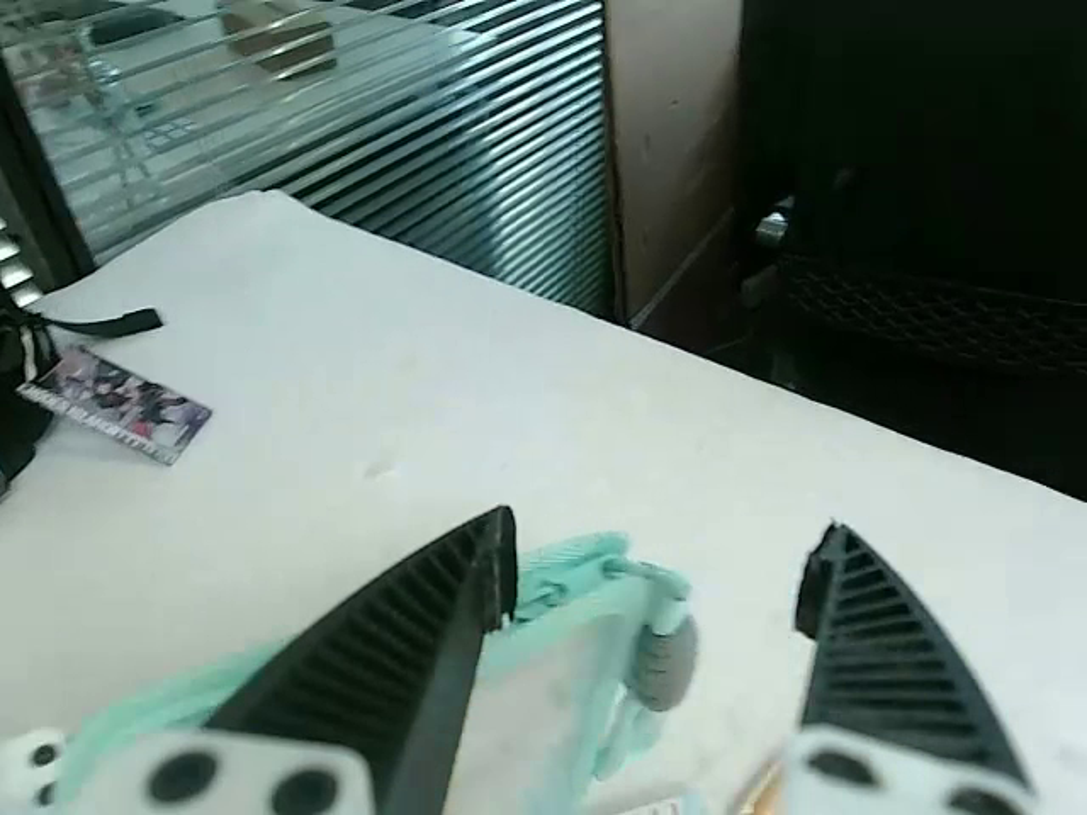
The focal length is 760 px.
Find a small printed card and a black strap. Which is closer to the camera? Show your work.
Small printed card: pixel (119, 410), depth: about 48.3 cm
Black strap: pixel (94, 325), depth: about 55.8 cm
Compare the depths: 48.3 < 55.8
Closer to the camera: small printed card
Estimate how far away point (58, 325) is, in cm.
55.0
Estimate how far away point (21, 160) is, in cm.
57.6
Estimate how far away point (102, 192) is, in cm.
65.7
